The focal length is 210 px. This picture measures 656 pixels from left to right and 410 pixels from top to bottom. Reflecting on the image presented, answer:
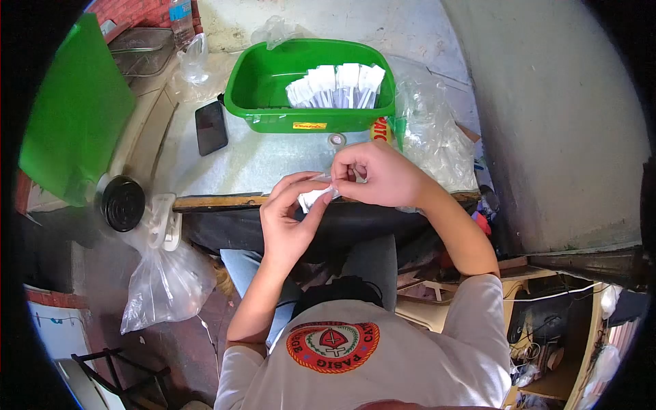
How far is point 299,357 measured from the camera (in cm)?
23.7

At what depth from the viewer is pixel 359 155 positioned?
8.89 inches

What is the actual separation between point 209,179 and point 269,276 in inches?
11.67

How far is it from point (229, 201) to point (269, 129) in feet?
0.599

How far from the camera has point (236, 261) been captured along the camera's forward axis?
1.749ft

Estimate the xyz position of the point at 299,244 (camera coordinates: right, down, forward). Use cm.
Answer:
(-4.8, 4.3, 25.7)

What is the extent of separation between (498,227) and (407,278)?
864 millimetres

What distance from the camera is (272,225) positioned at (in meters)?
0.247

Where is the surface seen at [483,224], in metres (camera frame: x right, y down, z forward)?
(0.881, 0.090, 1.036)

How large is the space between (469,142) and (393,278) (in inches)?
19.02

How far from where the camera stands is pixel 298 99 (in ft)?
1.525

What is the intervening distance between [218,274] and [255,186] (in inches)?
30.25

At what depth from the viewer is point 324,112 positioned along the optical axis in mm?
371

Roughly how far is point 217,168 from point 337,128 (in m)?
0.304

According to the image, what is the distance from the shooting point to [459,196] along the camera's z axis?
19.79 inches

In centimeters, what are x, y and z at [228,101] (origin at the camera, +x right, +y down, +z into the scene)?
(-22.4, -22.2, 34.6)

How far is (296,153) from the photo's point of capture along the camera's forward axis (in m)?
0.470

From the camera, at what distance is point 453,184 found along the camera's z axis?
0.467m
